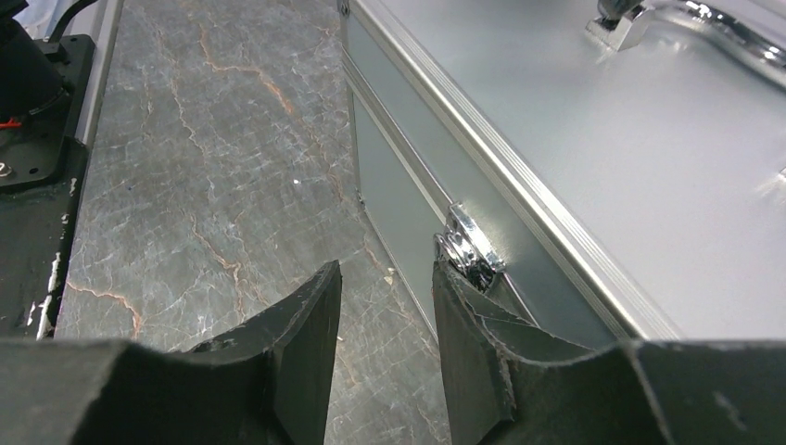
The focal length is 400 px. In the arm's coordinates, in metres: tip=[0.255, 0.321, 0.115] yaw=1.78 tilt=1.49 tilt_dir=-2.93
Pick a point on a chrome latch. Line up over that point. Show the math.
Chrome latch: at (462, 246)
Where the gripper would land: (381, 355)
Error right in the image ≈ 0.027 m
Error up in the image ≈ 0.005 m
Image right, in the arm's axes = (cos(yaw), sin(yaw)) = (cos(1.78), sin(1.78)) = (-0.208, 0.978)
Image up, in the arm's axes = (-sin(yaw), cos(yaw)) = (-0.978, -0.208)
Move = error right * image right + error up * image up = 0.027 * (-0.208, 0.978) + 0.005 * (-0.978, -0.208) = (-0.011, 0.025) m
Goal = tip + move = (0.255, 0.321) + (-0.011, 0.025) = (0.244, 0.346) m
Length of the move = sqrt((-0.011)^2 + 0.025^2) = 0.027 m
Lined up before the move (within 0.02 m)? 0.027 >= 0.02, so no
